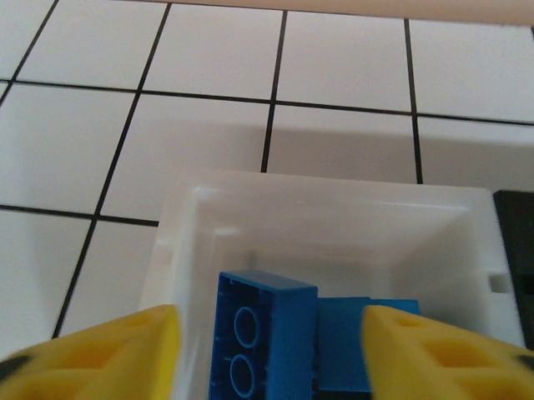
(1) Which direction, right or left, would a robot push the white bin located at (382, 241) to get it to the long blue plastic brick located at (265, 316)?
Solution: left
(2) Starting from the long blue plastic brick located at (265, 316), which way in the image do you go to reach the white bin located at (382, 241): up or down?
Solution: up
